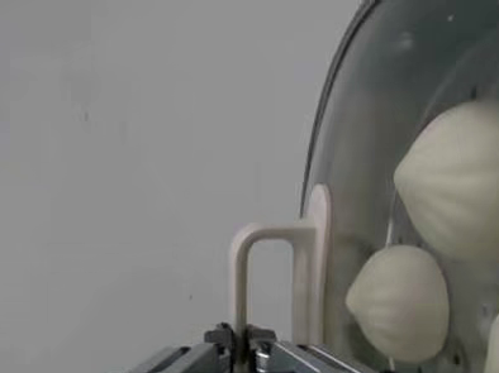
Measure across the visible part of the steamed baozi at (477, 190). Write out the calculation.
Real span ≈ 7.0 cm
Endpoints: (477, 101), (477, 258)
Span in pixels = 258 - 101 = 157 px
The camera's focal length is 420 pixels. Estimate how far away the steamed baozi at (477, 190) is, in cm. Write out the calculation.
Distance = focal length * real span / span in pixels = 420 * 7.0 / 157 = 18.7 cm
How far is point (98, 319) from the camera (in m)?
0.54
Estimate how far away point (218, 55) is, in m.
0.52
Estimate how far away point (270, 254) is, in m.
0.54
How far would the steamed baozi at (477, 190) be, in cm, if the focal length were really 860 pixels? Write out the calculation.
Distance = focal length * real span / span in pixels = 860 * 7.0 / 157 = 38.3 cm
